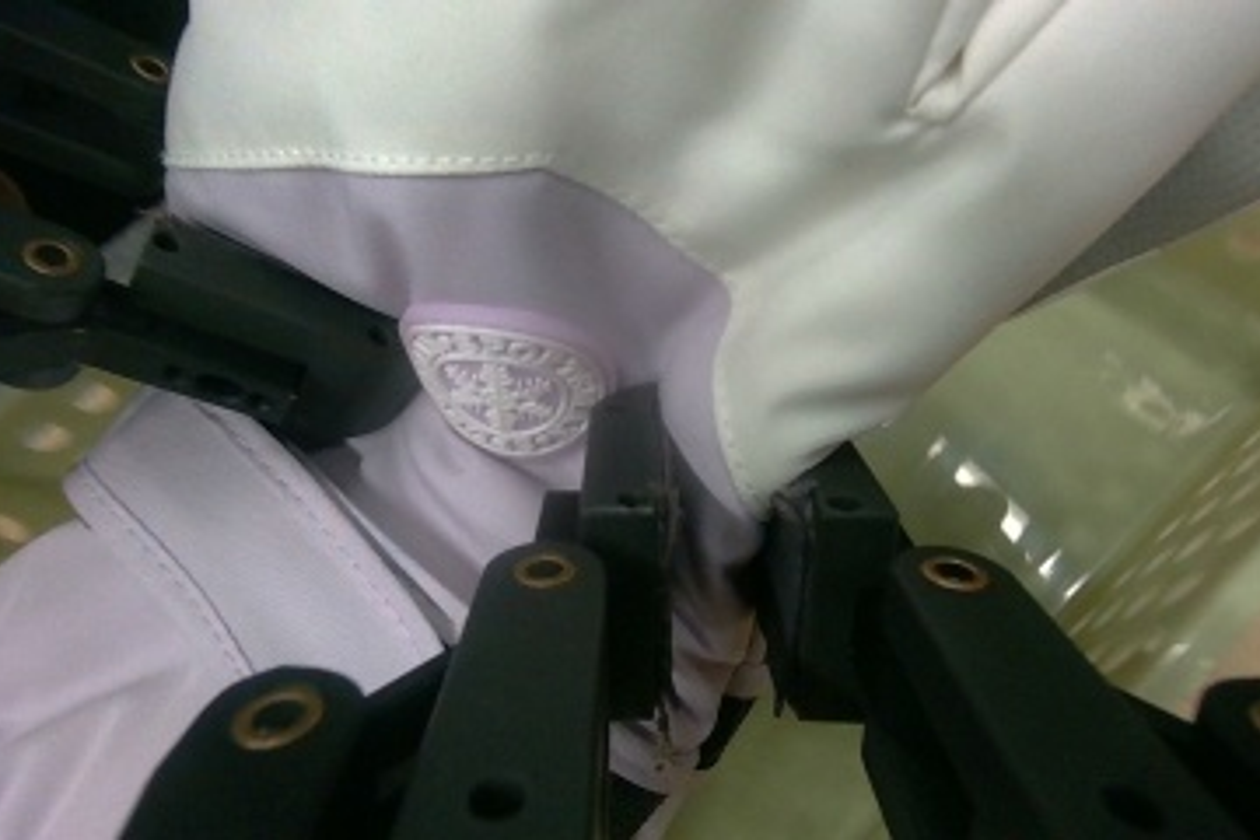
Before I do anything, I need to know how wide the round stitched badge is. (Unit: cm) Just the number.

2.1

